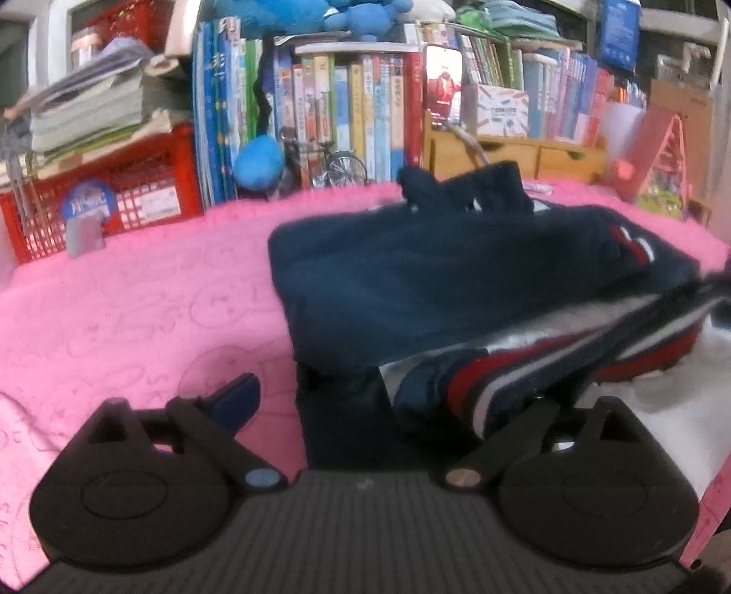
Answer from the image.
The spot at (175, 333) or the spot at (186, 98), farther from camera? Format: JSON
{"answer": "spot at (186, 98)"}
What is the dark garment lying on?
A pink patterned cloth surface
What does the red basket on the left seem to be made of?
Plastic
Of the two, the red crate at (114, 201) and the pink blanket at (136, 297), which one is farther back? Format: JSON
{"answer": "red crate"}
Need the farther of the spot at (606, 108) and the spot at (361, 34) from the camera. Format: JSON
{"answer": "spot at (606, 108)"}
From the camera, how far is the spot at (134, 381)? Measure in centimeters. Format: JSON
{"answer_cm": 18}
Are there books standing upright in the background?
Yes, a row of books stands upright at the back.
